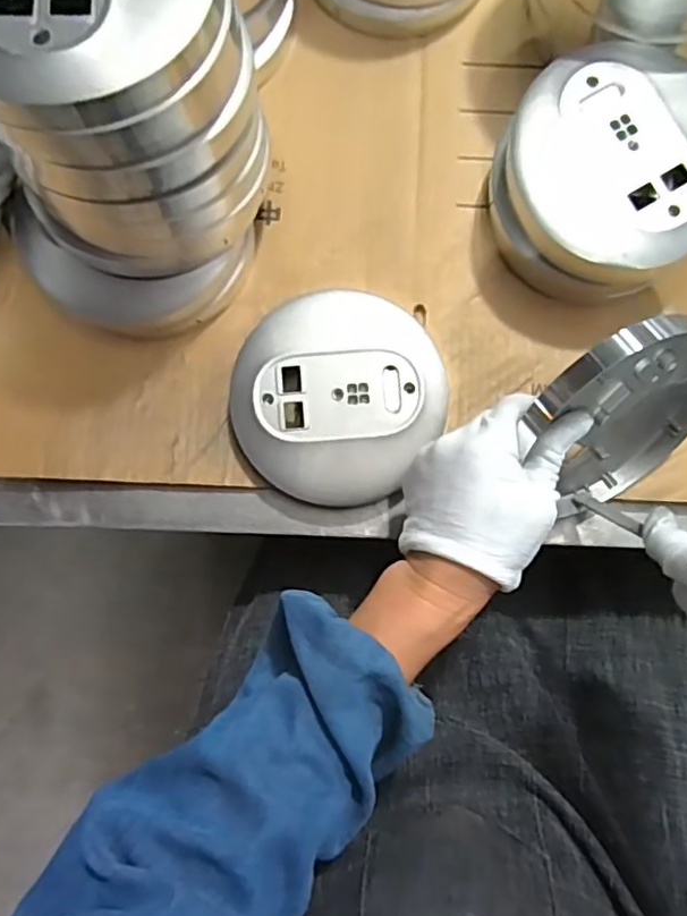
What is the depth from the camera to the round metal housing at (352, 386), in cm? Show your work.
Opposite edges: (228, 399), (448, 399)
Real size across the line of sight ~ 13.7 cm
Size in the image = 448 - 228 = 220 px
Focal length ~ 660 px
Depth = focal length * real size / size in the image = 660 * 13.7 / 220 = 41.1 cm
